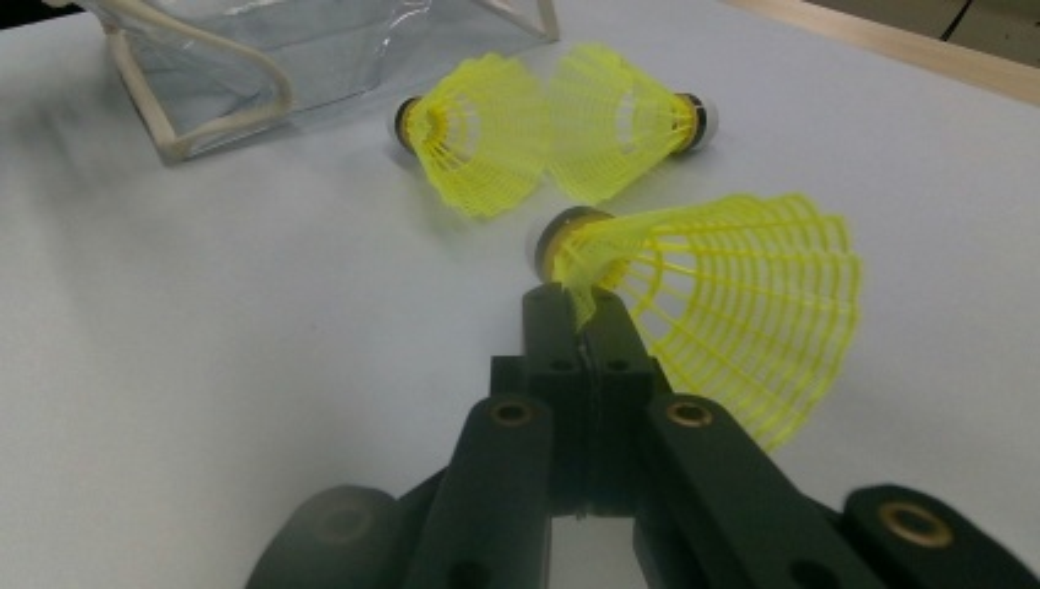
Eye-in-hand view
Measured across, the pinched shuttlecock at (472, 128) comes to 6.2 cm.
